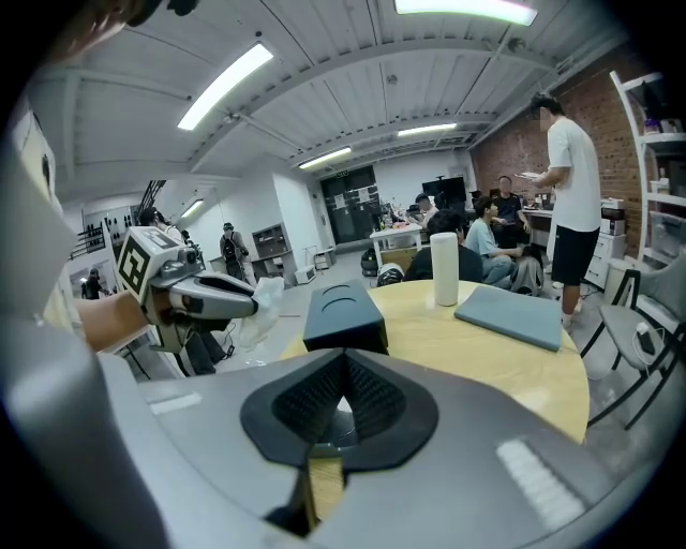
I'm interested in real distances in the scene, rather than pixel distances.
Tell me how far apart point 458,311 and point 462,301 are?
6.5 cm

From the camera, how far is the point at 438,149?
369.0cm

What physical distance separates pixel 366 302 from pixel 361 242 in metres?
4.703

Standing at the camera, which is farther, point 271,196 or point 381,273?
point 271,196

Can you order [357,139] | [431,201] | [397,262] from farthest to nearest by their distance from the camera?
[357,139] → [431,201] → [397,262]

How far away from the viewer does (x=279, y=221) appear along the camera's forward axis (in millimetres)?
3162

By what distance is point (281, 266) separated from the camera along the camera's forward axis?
10.577 feet

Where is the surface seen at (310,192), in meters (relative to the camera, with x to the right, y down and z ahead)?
(-1.025, -2.211, 4.313)

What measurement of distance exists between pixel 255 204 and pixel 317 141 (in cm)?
195.3

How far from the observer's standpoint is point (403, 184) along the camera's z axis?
4281 mm

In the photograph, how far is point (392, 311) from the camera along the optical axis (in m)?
0.406

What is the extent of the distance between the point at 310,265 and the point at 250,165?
2.746 meters

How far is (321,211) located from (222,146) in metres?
3.106

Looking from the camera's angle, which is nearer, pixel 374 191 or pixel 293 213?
pixel 293 213

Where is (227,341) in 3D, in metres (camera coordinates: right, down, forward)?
(-1.539, 0.934, 1.730)

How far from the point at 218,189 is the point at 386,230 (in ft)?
14.372

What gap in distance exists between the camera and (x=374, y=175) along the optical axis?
4460 mm

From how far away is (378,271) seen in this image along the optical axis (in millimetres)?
1910

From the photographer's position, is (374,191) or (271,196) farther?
(374,191)

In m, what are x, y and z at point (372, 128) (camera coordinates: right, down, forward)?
(0.559, -3.022, 2.780)

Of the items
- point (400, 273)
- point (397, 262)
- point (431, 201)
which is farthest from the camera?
point (431, 201)

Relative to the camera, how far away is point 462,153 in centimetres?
352.9

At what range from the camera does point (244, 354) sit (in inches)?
57.87
